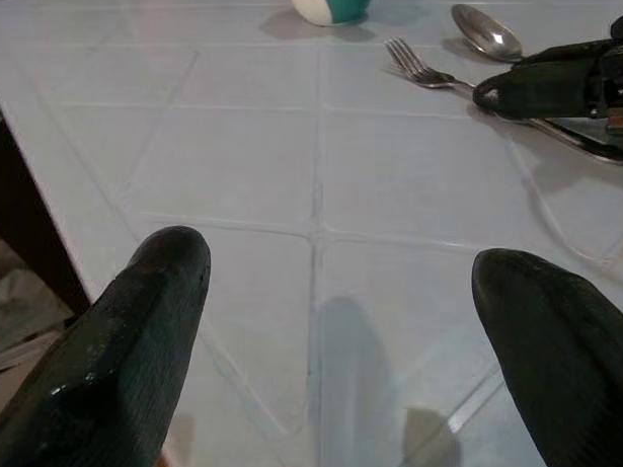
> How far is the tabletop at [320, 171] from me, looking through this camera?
23.2 centimeters
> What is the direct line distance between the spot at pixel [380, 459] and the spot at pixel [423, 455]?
1.4 centimeters
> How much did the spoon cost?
Can't tell from the photo.
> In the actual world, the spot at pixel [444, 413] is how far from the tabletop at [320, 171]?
13.9 centimeters
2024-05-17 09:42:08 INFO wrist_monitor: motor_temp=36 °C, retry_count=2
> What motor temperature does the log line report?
The log line reports a motor temperature of 36 °C.
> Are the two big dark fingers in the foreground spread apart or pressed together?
Spread apart.
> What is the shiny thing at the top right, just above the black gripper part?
It is a metal spoon.
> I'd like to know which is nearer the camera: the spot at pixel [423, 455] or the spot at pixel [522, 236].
the spot at pixel [423, 455]
